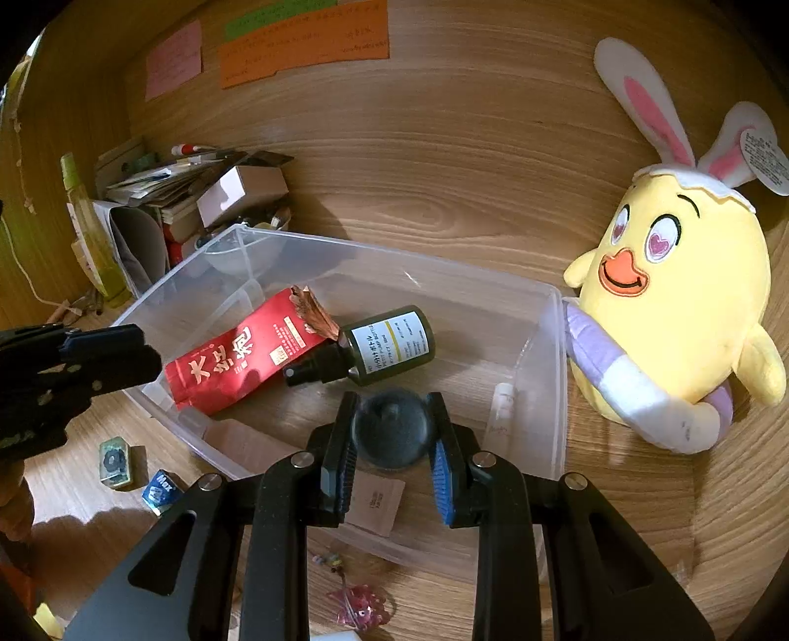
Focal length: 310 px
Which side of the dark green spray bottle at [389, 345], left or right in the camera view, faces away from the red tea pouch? Right.
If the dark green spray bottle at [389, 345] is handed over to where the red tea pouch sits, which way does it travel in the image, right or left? Left.
